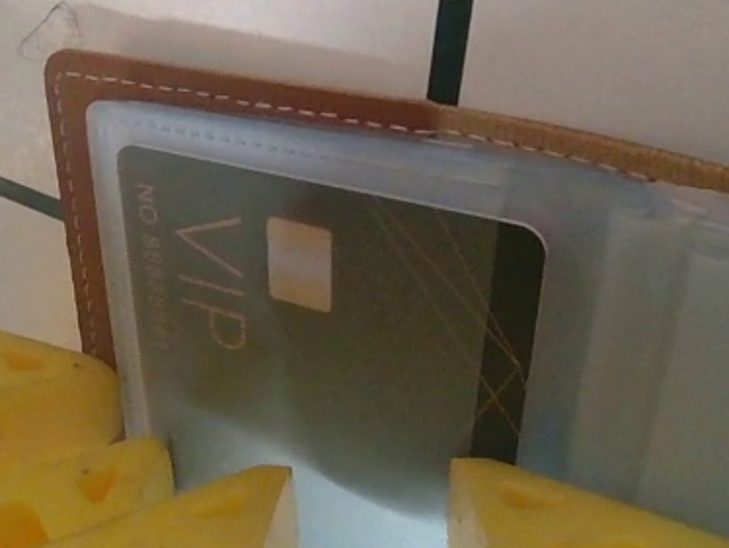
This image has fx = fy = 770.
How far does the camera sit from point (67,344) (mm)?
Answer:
Somewhere near 142mm.
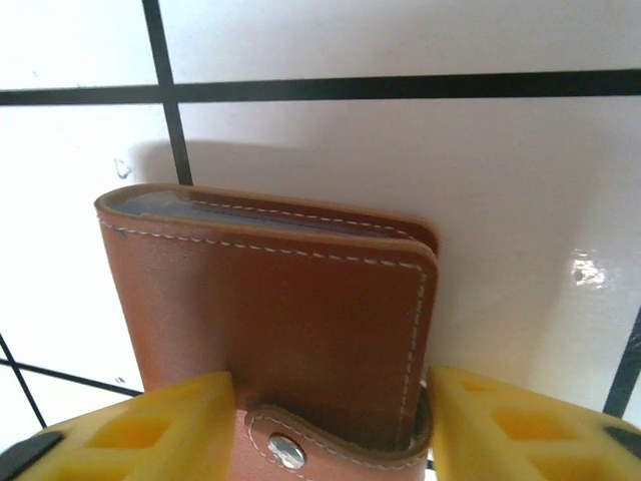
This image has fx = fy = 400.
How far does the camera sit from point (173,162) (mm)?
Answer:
Somewhere near 94mm.
